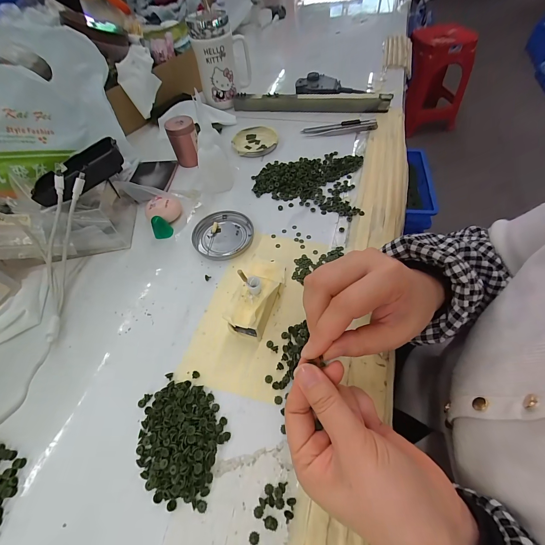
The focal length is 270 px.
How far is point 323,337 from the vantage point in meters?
0.178

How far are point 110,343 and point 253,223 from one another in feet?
0.720

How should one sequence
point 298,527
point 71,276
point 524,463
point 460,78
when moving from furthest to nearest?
1. point 460,78
2. point 71,276
3. point 298,527
4. point 524,463

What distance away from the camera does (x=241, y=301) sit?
26.8 centimetres

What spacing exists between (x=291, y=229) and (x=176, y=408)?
0.241m

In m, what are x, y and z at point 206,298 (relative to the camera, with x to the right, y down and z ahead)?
(-0.076, 0.030, 0.310)

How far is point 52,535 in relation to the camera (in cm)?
20.6

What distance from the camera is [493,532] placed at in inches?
5.85

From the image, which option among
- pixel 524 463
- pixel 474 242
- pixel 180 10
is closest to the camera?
pixel 524 463

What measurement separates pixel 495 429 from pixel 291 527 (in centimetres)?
16.4

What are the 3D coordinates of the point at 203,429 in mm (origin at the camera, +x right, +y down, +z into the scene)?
(-58, 133, 227)

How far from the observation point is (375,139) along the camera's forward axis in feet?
1.466

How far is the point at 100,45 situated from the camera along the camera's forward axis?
472mm

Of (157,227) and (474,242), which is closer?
(474,242)

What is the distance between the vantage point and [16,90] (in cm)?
36.3

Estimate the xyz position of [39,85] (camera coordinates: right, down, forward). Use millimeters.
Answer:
(-324, -260, 374)

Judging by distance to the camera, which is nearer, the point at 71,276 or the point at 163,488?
the point at 163,488

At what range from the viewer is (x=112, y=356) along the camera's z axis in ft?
0.920

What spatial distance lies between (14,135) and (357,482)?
1.821 feet

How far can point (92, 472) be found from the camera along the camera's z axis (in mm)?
225

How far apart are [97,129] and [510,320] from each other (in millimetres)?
602

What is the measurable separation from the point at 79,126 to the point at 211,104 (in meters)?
0.245

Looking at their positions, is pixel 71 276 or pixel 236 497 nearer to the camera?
pixel 236 497
